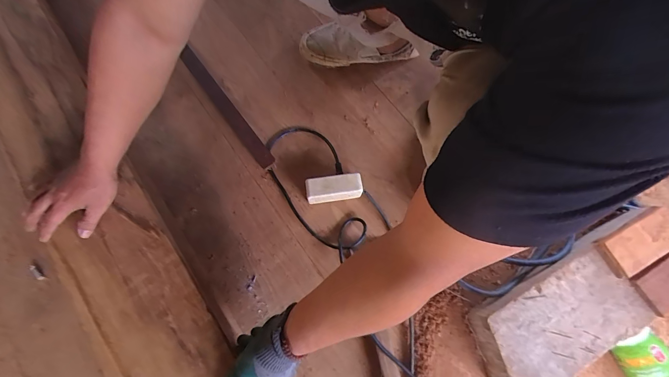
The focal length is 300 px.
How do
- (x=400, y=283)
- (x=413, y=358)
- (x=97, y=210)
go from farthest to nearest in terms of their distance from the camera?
(x=413, y=358), (x=97, y=210), (x=400, y=283)

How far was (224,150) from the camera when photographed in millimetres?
642

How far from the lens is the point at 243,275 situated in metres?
0.571

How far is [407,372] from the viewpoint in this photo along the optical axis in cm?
52.4

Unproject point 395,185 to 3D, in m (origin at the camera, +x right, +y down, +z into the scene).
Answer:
(0.127, -0.006, 0.631)

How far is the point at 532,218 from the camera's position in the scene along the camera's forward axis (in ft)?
0.623

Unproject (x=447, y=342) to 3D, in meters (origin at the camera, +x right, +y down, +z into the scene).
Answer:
(0.202, 0.275, 0.542)

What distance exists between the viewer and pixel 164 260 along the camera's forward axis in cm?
48.0

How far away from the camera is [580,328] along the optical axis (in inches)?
19.32

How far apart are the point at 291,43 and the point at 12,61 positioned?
0.550 meters

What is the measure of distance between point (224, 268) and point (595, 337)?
0.642 metres

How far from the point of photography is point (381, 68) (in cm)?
69.2

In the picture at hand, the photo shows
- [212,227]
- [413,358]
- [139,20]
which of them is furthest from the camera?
[212,227]

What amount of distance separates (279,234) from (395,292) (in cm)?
35.5

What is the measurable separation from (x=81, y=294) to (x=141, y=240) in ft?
0.368

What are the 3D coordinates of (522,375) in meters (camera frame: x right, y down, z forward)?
(0.295, 0.293, 0.474)

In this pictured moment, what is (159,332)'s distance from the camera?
452mm

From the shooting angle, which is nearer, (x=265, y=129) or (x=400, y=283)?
(x=400, y=283)

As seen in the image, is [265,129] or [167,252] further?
[265,129]

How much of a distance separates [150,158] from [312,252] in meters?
0.384

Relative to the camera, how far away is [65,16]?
720 millimetres

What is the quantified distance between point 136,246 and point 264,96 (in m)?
0.387

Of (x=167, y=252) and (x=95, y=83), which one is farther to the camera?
(x=167, y=252)
